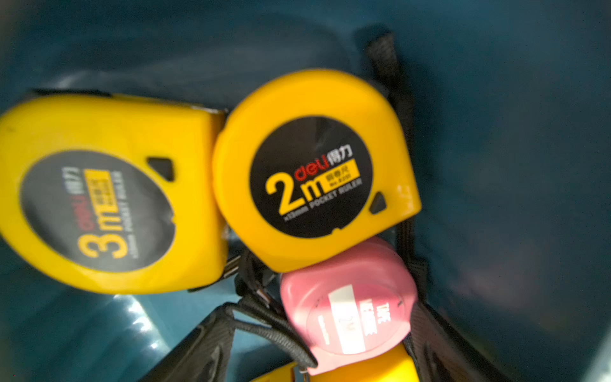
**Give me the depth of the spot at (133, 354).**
It's about 10.2 centimeters away.

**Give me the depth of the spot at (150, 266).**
It's about 6.2 centimeters away.

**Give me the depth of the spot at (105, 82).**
It's about 6.8 centimeters away.

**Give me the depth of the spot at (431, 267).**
It's about 9.5 centimeters away.

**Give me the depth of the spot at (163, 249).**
It's about 6.0 centimeters away.

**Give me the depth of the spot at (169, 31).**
It's about 6.5 centimeters away.

